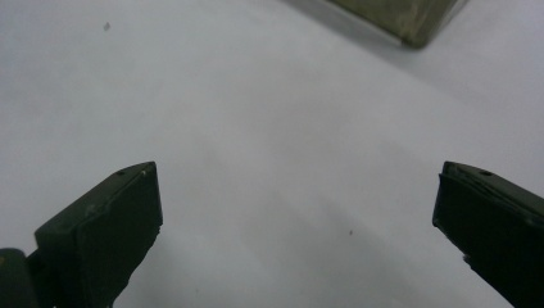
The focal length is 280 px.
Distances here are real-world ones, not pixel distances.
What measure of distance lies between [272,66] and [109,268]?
0.145 metres

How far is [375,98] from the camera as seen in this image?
0.543 feet

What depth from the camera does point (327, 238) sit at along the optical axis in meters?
0.131

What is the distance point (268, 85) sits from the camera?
0.558 feet

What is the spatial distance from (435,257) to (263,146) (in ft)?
0.321

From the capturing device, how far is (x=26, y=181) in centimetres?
14.4

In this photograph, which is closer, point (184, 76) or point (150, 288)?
point (150, 288)

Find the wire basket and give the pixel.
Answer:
[411,19]

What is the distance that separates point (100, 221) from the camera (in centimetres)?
6.0

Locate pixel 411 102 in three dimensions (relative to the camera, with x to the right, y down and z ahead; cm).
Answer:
(8.3, -3.1, 16.4)

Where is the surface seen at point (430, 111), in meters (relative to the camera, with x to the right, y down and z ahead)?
(0.092, -0.025, 0.161)

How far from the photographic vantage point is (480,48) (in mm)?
183

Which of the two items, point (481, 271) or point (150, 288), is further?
point (150, 288)

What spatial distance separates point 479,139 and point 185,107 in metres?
0.167

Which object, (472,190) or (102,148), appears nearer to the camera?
(472,190)

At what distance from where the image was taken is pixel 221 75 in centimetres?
17.4

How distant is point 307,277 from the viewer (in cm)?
12.4

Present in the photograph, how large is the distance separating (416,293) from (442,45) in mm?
155
